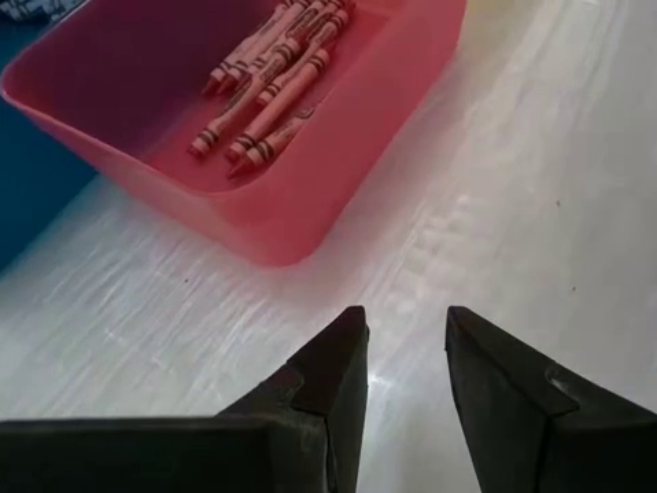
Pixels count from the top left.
The gripper's remaining advance to be level with the red tray near x=265, y=192 is 3.7 centimeters.
With respect to the gripper tips, the lateral displacement of the red tray near x=265, y=192 is 4.0 centimeters left.
